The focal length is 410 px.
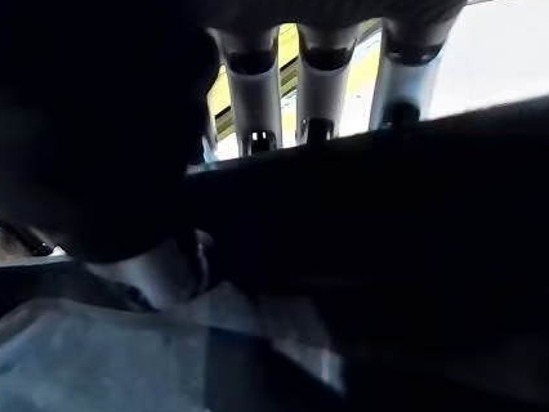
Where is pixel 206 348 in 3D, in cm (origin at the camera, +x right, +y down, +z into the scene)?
(-2.0, 4.2, 11.7)

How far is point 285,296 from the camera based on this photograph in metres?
0.117

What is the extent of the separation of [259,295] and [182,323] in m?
0.028

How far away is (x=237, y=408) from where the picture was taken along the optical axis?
0.101 m

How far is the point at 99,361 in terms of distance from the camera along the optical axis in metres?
0.132

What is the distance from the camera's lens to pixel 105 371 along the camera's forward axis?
127 mm

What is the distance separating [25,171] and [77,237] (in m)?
0.018

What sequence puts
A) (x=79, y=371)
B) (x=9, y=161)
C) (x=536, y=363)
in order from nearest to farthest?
1. (x=9, y=161)
2. (x=536, y=363)
3. (x=79, y=371)

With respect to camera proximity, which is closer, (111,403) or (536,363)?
(536,363)

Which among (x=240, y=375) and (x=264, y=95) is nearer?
(x=240, y=375)

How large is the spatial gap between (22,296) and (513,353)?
0.194 meters

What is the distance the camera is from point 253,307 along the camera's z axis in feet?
0.390

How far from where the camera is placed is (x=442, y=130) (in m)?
0.085

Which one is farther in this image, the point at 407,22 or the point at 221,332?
the point at 221,332

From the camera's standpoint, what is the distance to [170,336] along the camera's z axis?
0.412 ft

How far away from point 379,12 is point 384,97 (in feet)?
0.135

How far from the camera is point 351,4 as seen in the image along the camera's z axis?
0.080 m

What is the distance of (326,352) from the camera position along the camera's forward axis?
0.104 metres

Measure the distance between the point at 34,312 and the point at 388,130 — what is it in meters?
0.159

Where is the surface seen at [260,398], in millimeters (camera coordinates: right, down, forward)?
(-4, 49, 101)

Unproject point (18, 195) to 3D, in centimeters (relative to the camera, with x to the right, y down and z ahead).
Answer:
(-4.5, -0.2, 6.9)

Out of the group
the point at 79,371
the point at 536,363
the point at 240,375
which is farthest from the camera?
the point at 79,371
